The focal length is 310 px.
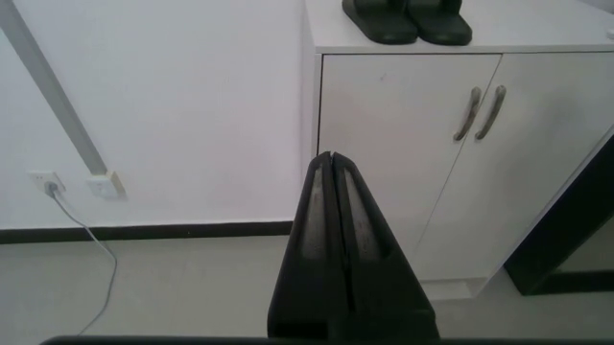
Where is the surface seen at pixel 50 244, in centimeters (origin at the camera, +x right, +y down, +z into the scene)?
(-88.8, 23.3, 109.7)

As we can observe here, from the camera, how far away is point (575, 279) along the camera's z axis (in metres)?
0.97

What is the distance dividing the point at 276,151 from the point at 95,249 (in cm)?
74.7

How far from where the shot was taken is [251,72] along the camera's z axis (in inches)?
29.46

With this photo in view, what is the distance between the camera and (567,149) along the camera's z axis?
1.911 ft

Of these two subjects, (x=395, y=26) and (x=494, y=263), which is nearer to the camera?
(x=395, y=26)

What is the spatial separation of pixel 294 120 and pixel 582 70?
23.03 inches

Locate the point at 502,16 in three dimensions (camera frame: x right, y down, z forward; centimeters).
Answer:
(32.5, -26.5, 50.4)

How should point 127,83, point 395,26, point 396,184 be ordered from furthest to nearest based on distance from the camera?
point 127,83, point 396,184, point 395,26

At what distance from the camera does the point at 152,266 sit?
3.469 ft

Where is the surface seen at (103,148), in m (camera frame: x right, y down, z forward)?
(-0.556, -0.085, 0.868)

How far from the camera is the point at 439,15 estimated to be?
0.47m

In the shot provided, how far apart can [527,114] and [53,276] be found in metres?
1.37

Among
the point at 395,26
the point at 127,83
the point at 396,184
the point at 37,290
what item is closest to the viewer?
the point at 395,26

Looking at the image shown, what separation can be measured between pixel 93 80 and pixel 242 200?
1.714 ft

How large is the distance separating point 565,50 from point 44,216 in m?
1.40

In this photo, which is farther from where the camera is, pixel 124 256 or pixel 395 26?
pixel 124 256

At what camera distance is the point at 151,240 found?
1.12 metres

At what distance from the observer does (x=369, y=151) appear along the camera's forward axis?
0.55m

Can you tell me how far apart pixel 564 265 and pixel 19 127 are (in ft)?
5.13

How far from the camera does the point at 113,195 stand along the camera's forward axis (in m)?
0.96

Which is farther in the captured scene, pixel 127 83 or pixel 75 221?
pixel 75 221

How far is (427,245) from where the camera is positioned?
2.544ft
